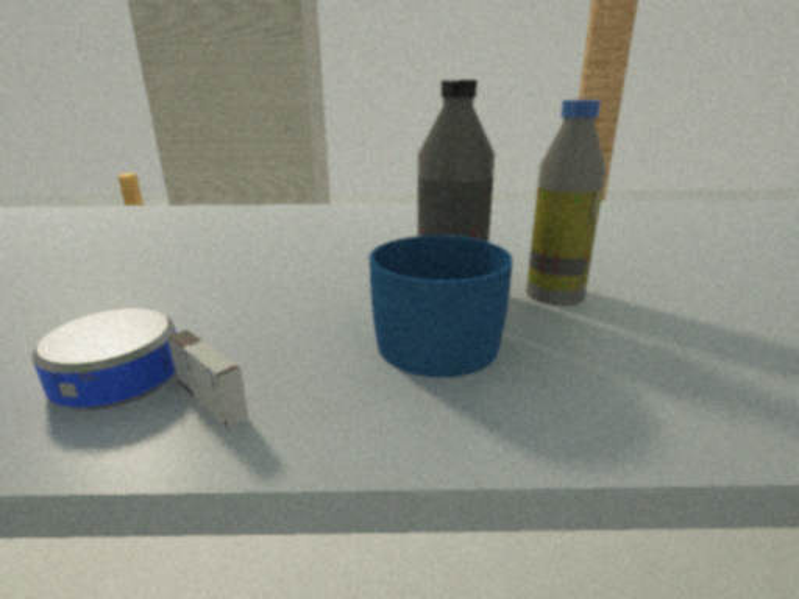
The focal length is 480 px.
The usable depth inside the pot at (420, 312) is 6.7 cm.
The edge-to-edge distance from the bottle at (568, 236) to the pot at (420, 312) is 7.7 cm.
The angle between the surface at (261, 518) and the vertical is 0°.
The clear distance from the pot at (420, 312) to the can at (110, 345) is 14.1 cm.
